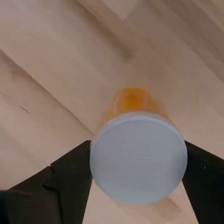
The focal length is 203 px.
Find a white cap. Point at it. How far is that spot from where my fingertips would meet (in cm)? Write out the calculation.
Where the fingertips would meet: pixel (138, 147), depth ~ 10.9 cm
White cap: pixel (137, 158), depth ~ 8.9 cm
Forward = object depth - fingertip depth = 8.9 - 10.9 = -2.0 cm
Right of the fingertips ~ -0.2 cm
Down from the fingertips ~ 0.1 cm
Straight-line distance = sqrt(forward**2 + right**2 + down**2) = sqrt((-2.0)**2 + (-0.2)**2 + 0.1**2) = 2.0 cm
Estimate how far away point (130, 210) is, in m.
0.212
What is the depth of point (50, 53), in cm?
18.4
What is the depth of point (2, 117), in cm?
20.8
